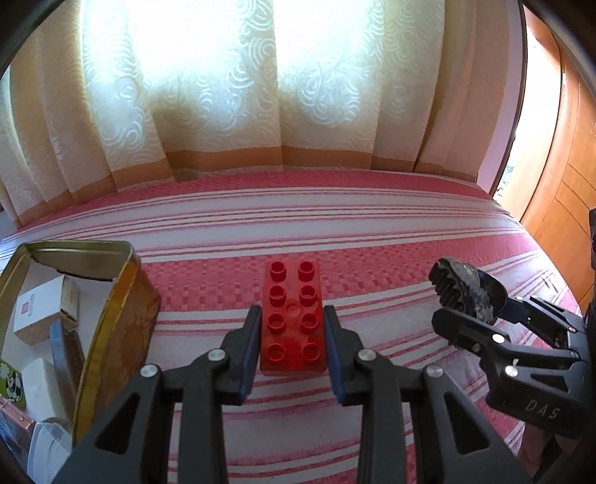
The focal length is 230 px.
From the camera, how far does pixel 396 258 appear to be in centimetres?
20.6

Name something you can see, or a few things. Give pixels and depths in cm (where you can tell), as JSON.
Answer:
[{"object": "pouch", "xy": [466, 287], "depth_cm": 12.1}, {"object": "tin", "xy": [116, 328], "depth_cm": 9.1}, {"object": "wooden door", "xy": [559, 194]}, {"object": "striped bed", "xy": [335, 223], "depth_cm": 23.8}, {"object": "red brick", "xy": [292, 317], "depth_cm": 10.7}]

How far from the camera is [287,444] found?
3.67 inches

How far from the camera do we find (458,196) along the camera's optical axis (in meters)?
0.344

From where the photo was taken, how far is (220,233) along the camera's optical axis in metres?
0.214

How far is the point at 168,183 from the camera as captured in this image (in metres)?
0.283

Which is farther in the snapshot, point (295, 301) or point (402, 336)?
point (402, 336)

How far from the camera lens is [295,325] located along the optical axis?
105 millimetres

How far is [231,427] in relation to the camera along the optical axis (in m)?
0.098

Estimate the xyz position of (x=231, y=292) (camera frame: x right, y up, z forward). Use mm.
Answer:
(-46, -28, 167)

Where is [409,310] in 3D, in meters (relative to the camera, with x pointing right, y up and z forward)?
(0.096, -0.045, 0.164)

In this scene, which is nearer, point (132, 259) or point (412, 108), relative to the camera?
point (132, 259)

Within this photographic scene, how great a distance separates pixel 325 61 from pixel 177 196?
261mm

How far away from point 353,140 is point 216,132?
200 millimetres

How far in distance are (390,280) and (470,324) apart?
9.4cm

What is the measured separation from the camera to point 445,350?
0.136 m

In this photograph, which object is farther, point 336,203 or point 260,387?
point 336,203

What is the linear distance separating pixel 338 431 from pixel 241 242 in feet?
0.563
